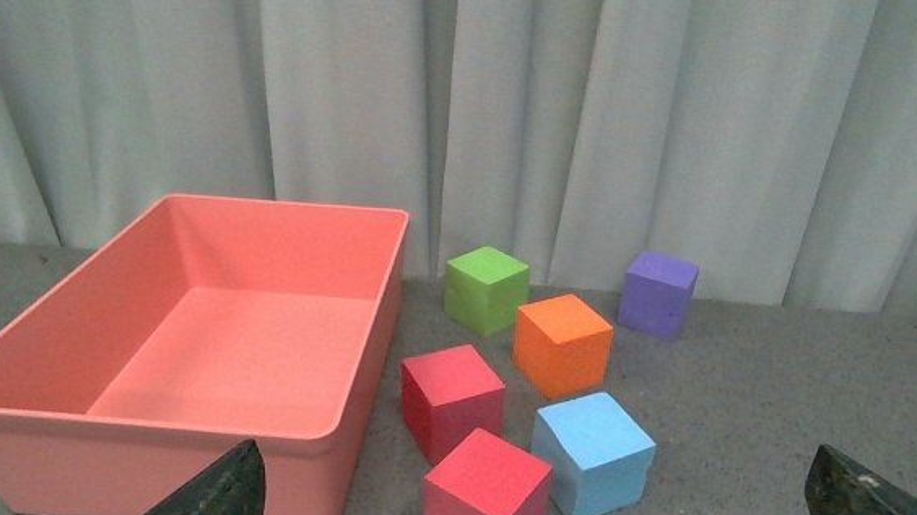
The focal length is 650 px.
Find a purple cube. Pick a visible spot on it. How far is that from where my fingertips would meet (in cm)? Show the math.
Where the fingertips would meet: pixel (535, 465), depth ≈ 10.2 cm
Purple cube: pixel (660, 281), depth ≈ 63.2 cm
Forward = object depth - fingertip depth = 63.2 - 10.2 = 53.0 cm
Right of the fingertips ≈ 17.6 cm
Down from the fingertips ≈ -8.2 cm
Total distance = √(forward² + right² + down²) = √(53.0² + 17.6² + (-8.2)²) = 56.4 cm
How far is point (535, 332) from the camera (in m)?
0.556
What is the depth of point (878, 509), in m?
0.084
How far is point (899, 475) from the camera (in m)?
0.509
